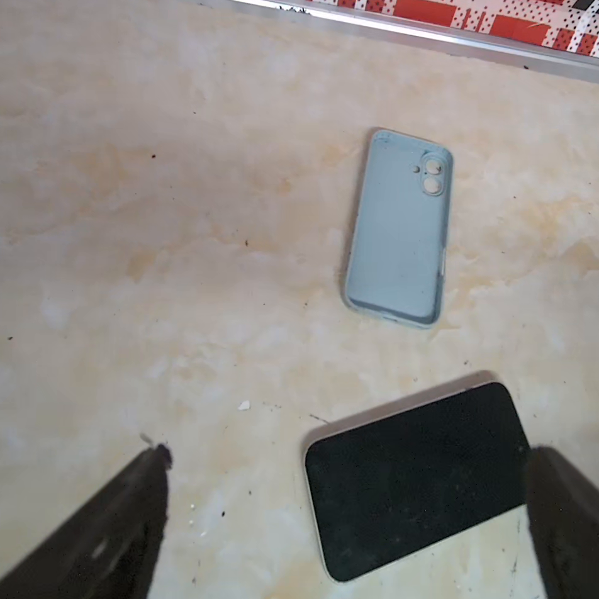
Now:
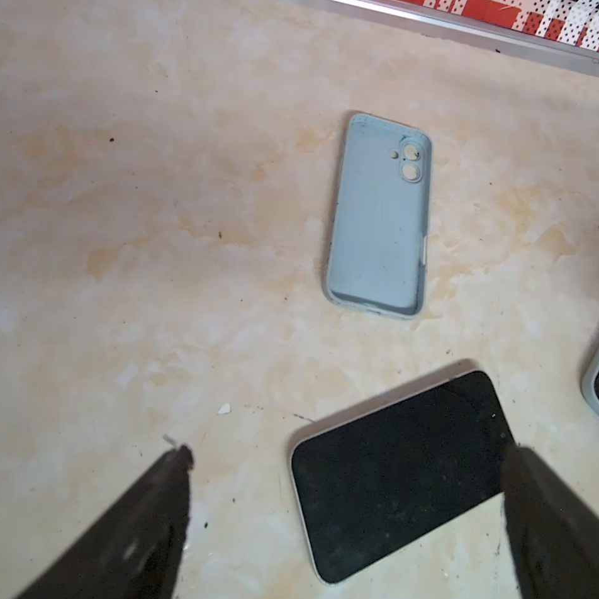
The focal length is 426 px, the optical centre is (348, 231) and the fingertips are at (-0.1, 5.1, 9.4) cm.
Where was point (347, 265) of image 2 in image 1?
[365, 274]
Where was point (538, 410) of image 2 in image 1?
[560, 426]
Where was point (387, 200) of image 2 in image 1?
[407, 212]
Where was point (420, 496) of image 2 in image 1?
[433, 503]
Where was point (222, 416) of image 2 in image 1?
[242, 412]
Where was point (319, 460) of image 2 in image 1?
[333, 460]
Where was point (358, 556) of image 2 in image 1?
[368, 557]
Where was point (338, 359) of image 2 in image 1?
[354, 364]
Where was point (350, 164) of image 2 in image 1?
[372, 178]
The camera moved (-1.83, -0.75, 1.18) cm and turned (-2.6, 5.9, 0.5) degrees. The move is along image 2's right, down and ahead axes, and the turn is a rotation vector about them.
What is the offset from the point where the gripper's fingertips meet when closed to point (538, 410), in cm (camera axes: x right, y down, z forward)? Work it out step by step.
Same point in image 1: (560, 426)
Lens distortion: small
Without the rotation = (560, 426) rotated by (2.6, -5.9, -0.5) degrees = (506, 394)
Disparity in x = 506 - 538 = -32 px
Pixels from centre = 506 - 348 = 158 px
Depth = (focal length * move right - pixels from centre * move ahead) / disparity = (426 * (-1.83) - 158 * 1.18) / (-32) = (-779.58 - 186.44) / (-32) = -966.02 / (-32) = 30.2 cm
Right of the camera ≈ 13.4 cm
Down from the camera ≈ 11.9 cm
Offset = (right, down, depth) - fingertips = (13.4, 11.9, 30.2) - (-0.1, 5.1, 9.4) = (13.5, 6.8, 20.8) cm
Between the fingers? no
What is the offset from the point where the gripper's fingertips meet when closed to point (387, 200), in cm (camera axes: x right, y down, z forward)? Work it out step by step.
Same point in image 1: (407, 212)
Lens distortion: small
Without the rotation = (407, 212) rotated by (2.6, -5.9, -0.5) degrees = (363, 192)
Disparity in x = 363 - 387 = -24 px
Pixels from centre = 363 - 348 = 15 px
Depth = (focal length * move right - pixels from centre * move ahead) / disparity = (426 * (-1.83) - 15 * 1.18) / (-24) = (-779.58 - 17.7) / (-24) = -797.28 / (-24) = 33.2 cm
Right of the camera ≈ 3.1 cm
Down from the camera ≈ -2.2 cm
Offset = (right, down, depth) - fingertips = (3.1, -2.2, 33.2) - (-0.1, 5.1, 9.4) = (3.2, -7.3, 23.8) cm
Between the fingers? no
